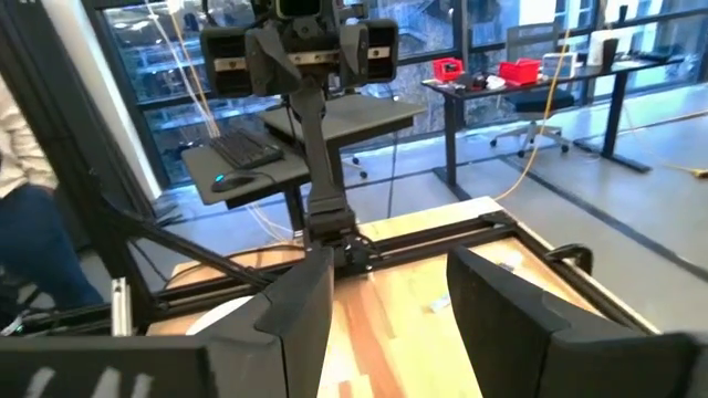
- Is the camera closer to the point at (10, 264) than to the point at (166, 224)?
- Yes
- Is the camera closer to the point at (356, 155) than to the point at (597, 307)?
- No
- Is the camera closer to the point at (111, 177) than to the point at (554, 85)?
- No
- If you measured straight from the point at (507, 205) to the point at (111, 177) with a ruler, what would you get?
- 303 cm
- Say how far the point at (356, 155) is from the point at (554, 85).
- 198 cm
